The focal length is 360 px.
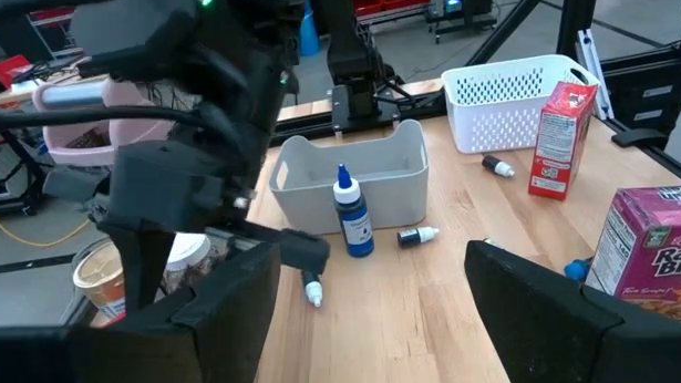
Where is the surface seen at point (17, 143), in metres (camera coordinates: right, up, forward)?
(-2.166, 0.322, 2.396)

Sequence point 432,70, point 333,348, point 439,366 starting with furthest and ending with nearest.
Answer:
1. point 432,70
2. point 333,348
3. point 439,366

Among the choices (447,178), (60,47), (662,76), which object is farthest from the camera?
(60,47)

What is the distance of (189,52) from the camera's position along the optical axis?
0.180 metres

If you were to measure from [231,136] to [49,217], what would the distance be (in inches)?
109.97

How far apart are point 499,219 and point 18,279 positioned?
2437 mm

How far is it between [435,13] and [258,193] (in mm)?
3743

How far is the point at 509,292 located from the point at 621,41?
356.2 cm

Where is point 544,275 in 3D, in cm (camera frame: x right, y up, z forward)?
(4.5, -1.8, 7.8)

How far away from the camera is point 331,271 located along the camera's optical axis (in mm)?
412

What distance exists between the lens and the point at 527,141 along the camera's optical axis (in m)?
0.517

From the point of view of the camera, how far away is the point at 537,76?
58.5 centimetres

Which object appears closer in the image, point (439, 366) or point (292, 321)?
point (439, 366)

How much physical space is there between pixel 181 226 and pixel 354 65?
0.481 metres

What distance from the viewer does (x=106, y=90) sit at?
32.4 cm

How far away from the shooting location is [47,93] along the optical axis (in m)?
0.355

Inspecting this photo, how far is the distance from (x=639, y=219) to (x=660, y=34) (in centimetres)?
337.8

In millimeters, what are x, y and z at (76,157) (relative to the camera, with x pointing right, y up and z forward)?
(-258, 33, 349)

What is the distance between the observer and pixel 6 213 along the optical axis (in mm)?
2373

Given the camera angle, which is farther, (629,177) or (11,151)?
(11,151)

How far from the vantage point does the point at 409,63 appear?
3244 mm

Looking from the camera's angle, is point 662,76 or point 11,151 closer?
point 662,76

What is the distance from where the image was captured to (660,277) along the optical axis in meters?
0.255
